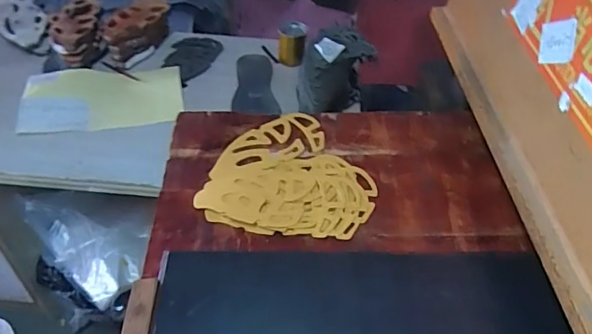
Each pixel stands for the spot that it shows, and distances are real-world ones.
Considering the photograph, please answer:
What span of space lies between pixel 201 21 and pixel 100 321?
1.188 metres

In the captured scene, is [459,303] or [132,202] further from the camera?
[132,202]

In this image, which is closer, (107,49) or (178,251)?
(178,251)

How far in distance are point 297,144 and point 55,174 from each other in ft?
1.698

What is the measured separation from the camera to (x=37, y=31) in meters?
1.299

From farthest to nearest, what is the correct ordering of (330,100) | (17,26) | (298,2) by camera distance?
(298,2) > (17,26) > (330,100)

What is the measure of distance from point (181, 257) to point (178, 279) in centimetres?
3.3

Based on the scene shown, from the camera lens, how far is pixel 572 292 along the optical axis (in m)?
0.541

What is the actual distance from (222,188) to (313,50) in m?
0.417

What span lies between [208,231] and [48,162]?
494mm

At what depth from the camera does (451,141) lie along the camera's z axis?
0.856 metres

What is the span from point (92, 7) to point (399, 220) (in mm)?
1012

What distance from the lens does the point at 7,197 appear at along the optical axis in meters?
1.210

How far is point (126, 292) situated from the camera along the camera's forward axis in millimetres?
1246

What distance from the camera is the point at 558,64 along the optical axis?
1.918 ft

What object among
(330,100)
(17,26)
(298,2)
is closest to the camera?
(330,100)

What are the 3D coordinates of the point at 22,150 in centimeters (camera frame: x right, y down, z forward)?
(-58.8, -3.5, 102.9)

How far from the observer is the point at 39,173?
3.247ft

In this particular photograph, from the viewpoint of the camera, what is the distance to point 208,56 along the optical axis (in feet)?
4.171

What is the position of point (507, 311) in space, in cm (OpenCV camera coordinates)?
(27.6, 18.9, 62.7)

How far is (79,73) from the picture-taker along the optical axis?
3.917 feet

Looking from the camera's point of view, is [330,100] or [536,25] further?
[330,100]

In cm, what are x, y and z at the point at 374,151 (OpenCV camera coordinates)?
(13.9, -2.7, 84.7)
